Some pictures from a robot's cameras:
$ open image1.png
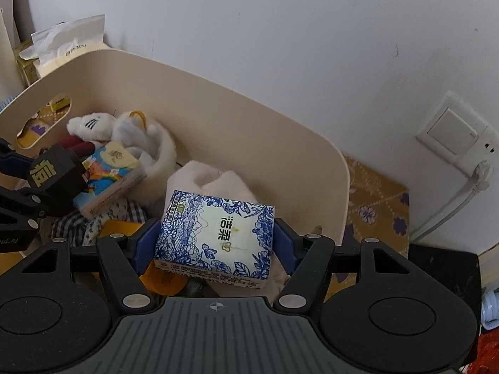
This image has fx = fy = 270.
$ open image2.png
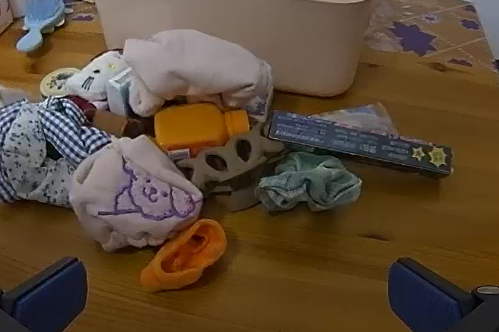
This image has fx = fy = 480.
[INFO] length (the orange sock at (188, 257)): 7.5 cm
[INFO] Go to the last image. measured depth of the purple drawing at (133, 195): 33.5 cm
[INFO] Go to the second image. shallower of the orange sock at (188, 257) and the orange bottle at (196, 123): the orange sock
